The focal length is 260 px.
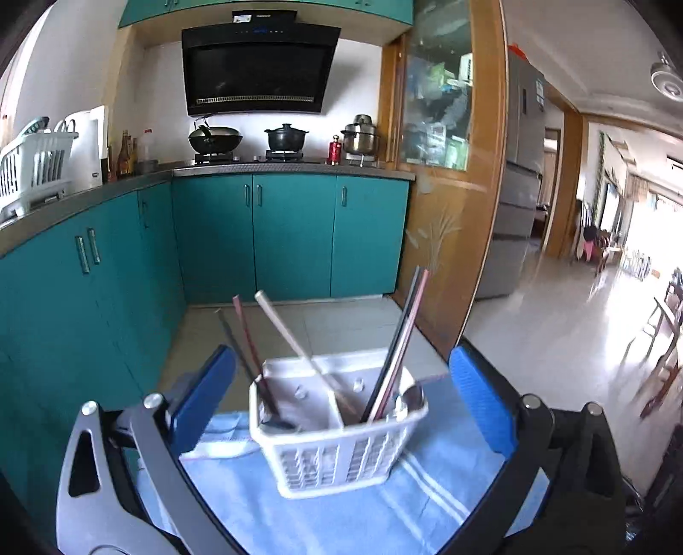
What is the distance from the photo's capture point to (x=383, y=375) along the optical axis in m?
0.231

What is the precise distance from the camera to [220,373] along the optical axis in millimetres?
94

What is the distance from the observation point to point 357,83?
1.509 metres

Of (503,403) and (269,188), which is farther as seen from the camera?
(269,188)

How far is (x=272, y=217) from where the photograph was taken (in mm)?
1263

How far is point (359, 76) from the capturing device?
1489mm

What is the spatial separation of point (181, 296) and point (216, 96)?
1216 mm

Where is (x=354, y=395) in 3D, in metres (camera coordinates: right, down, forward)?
(0.013, 0.126, 0.244)

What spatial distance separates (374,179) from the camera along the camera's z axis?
4.311 feet

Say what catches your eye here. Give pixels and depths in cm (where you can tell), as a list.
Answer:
- spoon (409, 401): 19.5 cm
- white slotted utensil caddy (337, 457): 18.7 cm
- white chopstick (286, 328)
- blue towel (341, 521)

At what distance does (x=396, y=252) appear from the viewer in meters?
1.541

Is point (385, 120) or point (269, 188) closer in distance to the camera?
point (269, 188)

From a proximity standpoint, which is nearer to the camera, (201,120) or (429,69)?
(429,69)

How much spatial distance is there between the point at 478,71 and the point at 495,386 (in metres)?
1.223

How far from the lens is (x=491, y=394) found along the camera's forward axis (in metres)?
0.074

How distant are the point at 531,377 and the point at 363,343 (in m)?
0.916

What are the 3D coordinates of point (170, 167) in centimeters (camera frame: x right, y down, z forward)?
(-108.5, -65.7, 132.9)

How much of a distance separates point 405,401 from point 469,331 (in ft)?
4.531
